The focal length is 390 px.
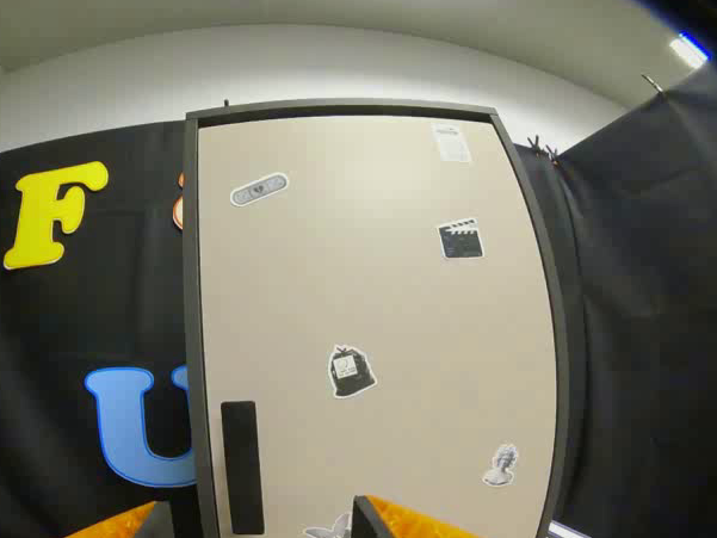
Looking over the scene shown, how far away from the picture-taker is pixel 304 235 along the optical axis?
1.288 ft

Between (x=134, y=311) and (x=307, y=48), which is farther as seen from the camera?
(x=307, y=48)

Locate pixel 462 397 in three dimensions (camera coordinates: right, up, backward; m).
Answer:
(0.108, -0.138, -0.360)

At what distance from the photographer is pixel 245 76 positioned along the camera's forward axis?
109.3cm

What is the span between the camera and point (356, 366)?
1.168 feet

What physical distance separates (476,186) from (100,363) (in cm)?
76.2

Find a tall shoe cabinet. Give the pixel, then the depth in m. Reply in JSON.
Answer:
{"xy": [376, 383], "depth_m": 0.353}

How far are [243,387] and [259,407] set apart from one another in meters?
0.026

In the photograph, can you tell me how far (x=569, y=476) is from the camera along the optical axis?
2.767 feet

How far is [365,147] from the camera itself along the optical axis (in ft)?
1.442

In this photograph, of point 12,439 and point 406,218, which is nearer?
point 406,218

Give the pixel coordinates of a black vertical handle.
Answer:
[241, 469]

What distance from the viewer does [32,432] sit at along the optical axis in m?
0.523

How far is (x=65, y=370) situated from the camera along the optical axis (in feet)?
2.010

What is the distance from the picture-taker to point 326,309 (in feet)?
1.215

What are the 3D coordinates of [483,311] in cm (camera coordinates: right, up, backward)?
(13.2, -4.5, -39.2)

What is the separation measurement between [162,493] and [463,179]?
0.806 meters

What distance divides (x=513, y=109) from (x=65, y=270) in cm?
160.7

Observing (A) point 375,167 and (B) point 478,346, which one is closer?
(B) point 478,346
